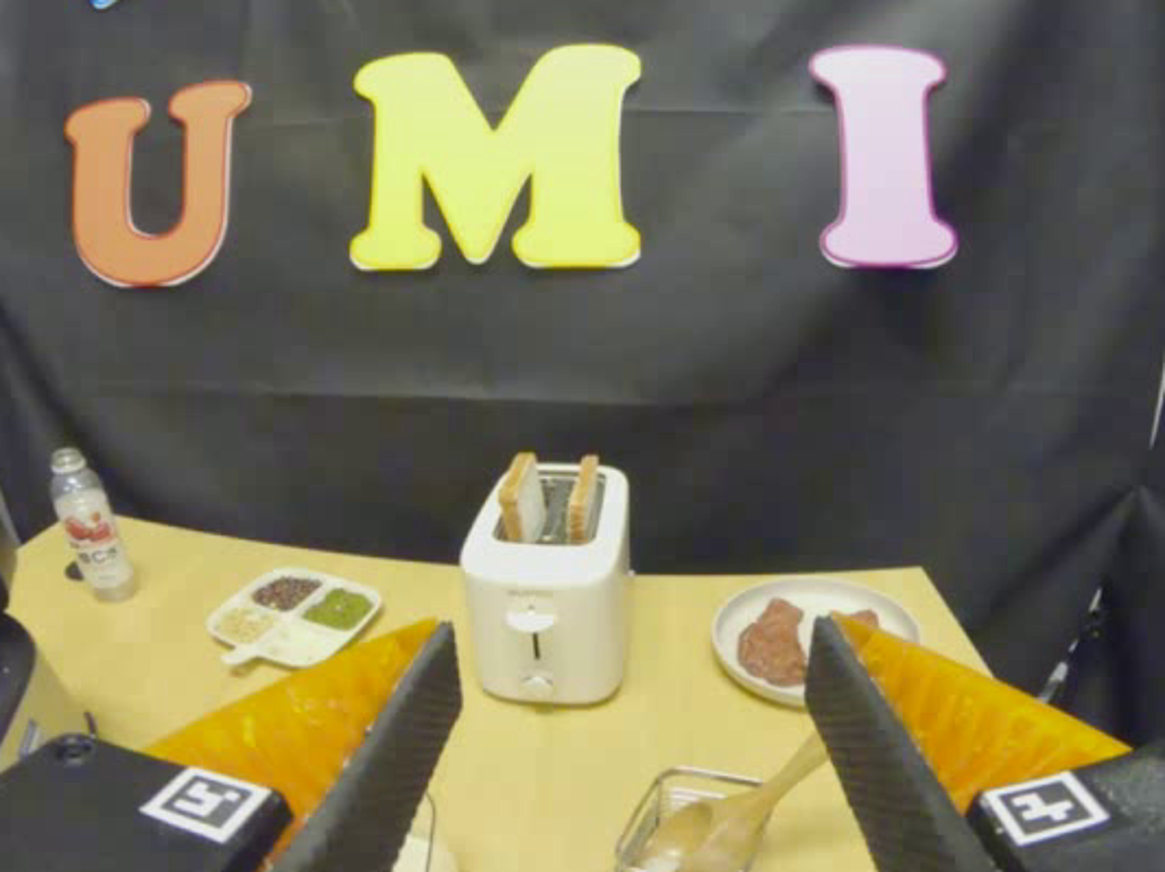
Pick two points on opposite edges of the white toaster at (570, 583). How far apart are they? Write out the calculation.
Physical size ≈ 12.4 cm
Opposite edges: (466, 583), (628, 583)
Size in pixels = 628 - 466 = 162 px
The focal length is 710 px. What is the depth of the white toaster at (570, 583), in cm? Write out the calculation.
Distance from the camera = focal length · physical size / size in pixels = 710 · 12.4 / 162 = 54.3 cm
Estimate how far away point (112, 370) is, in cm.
76.1
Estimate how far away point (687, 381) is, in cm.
82.6
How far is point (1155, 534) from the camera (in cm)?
77.4
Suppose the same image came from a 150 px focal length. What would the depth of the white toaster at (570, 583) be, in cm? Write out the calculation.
Distance from the camera = focal length · physical size / size in pixels = 150 · 12.4 / 162 = 11.5 cm
